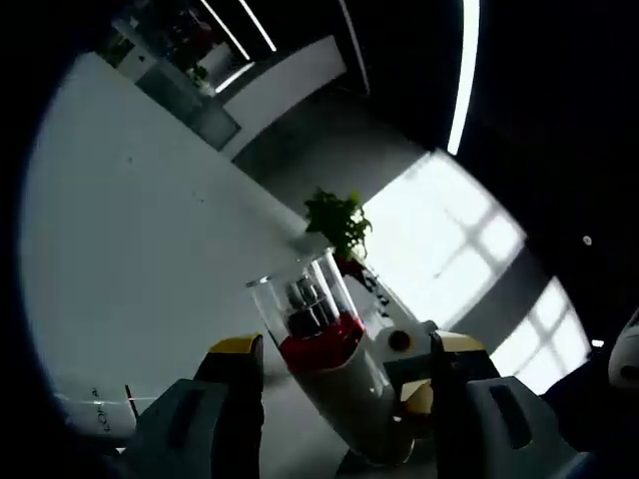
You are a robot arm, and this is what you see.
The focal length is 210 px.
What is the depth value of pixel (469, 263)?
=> 1.93 meters.
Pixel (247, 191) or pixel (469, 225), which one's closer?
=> Pixel (247, 191).
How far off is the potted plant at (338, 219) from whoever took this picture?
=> 0.93 meters.
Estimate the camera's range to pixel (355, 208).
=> 1.00 meters.
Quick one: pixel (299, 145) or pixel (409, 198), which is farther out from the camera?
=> Pixel (299, 145).
